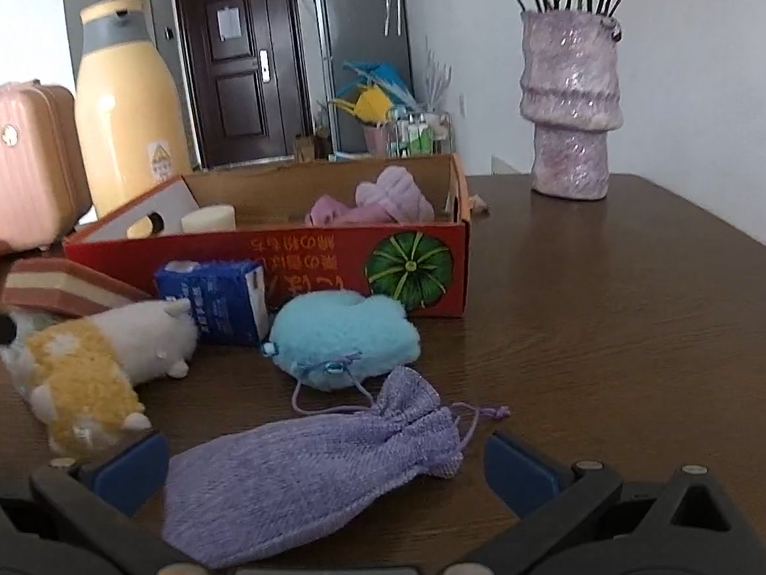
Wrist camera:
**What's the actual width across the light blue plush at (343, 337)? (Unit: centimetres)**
roughly 9.0 cm

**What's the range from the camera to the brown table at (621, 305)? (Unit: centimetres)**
Around 32.7 cm.

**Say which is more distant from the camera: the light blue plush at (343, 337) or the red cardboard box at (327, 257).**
The red cardboard box, it's more distant.

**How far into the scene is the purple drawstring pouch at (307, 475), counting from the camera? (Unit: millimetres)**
The purple drawstring pouch at (307, 475) sits about 182 mm away.

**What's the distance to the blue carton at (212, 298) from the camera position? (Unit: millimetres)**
319 mm.

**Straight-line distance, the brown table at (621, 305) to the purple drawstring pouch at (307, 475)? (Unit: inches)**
11.1 in

